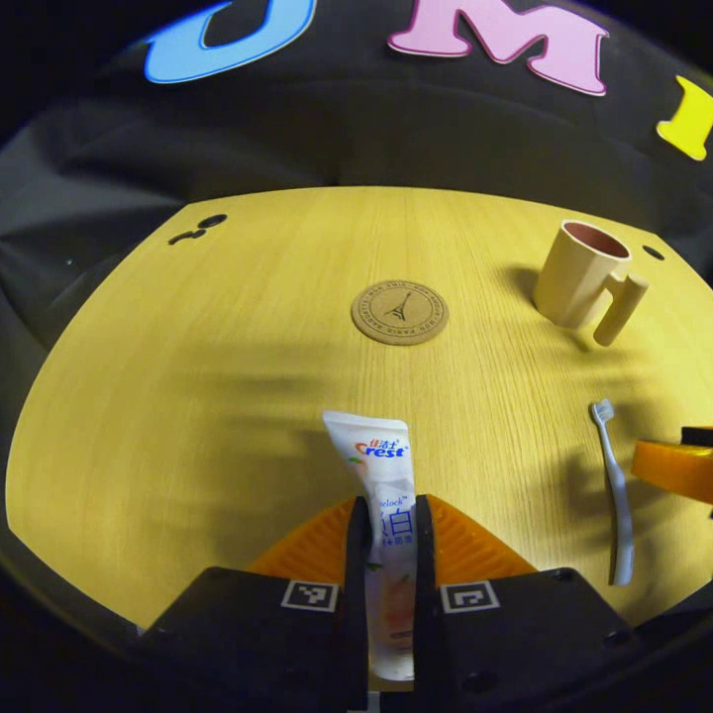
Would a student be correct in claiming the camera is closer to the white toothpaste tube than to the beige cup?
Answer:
yes
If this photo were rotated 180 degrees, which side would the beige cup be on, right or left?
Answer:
left
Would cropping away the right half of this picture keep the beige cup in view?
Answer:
no
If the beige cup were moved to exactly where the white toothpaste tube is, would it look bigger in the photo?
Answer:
yes
